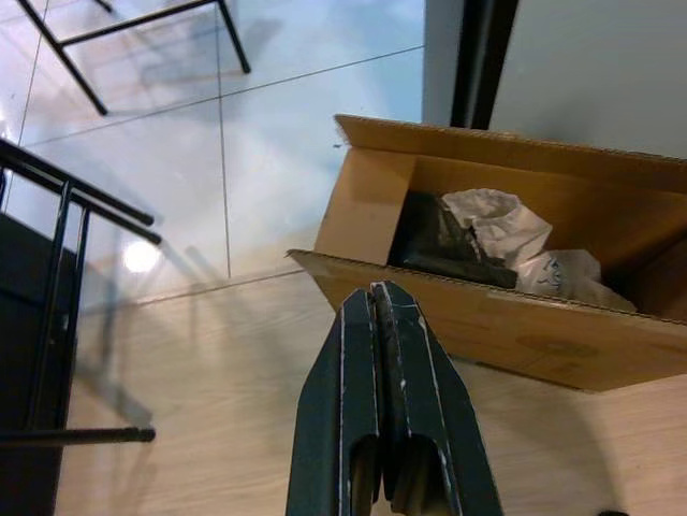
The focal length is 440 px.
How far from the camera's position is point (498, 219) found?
0.556 meters

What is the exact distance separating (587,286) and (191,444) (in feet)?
2.232

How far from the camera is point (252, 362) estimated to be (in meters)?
0.789

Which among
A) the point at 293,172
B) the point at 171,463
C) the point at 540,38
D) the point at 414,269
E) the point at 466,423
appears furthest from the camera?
the point at 293,172

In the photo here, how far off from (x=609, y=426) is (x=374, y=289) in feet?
2.389

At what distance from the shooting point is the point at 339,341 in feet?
0.262

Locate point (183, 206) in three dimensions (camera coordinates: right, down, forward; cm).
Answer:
(-35.7, -11.0, 94.6)

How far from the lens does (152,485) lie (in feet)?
2.413

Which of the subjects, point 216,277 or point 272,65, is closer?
point 216,277

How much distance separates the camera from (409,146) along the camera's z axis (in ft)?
1.632

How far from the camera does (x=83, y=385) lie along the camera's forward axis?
2.702ft

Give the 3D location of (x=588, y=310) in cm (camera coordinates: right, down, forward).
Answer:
(19.6, 4.3, 35.6)

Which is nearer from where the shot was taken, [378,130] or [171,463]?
[378,130]

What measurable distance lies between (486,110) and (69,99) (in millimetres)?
1134

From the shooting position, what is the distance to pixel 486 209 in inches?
22.09

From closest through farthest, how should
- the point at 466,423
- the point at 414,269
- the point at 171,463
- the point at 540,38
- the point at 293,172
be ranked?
the point at 466,423 < the point at 540,38 < the point at 414,269 < the point at 171,463 < the point at 293,172

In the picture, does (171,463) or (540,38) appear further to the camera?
(171,463)

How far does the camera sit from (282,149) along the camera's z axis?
37.85 inches

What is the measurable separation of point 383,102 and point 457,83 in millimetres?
487

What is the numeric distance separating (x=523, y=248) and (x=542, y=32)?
0.265m

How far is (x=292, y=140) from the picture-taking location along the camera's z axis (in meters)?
0.966

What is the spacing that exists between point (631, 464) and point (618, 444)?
0.029m

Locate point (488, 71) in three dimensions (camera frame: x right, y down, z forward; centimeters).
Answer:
(14.3, -18.9, 44.4)
